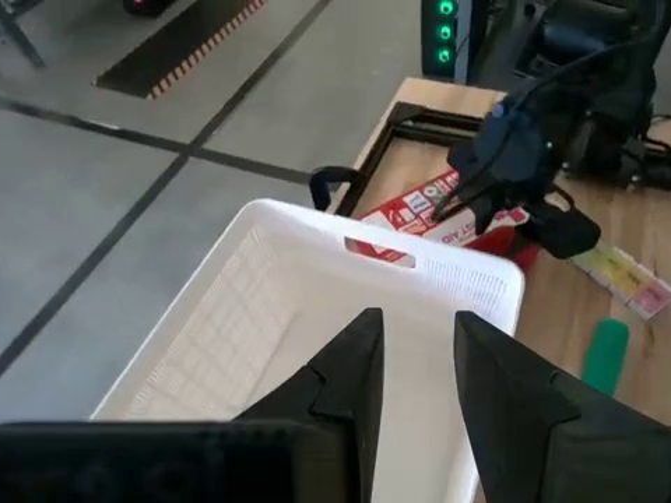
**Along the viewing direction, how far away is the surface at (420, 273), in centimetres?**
47.1 cm

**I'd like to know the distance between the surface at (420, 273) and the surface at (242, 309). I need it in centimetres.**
20.3 cm

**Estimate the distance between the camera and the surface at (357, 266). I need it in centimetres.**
51.2 cm

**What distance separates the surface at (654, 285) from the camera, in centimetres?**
58.4 cm

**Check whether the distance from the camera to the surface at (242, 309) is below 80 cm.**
Yes

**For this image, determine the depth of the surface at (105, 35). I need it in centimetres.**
314.8 cm

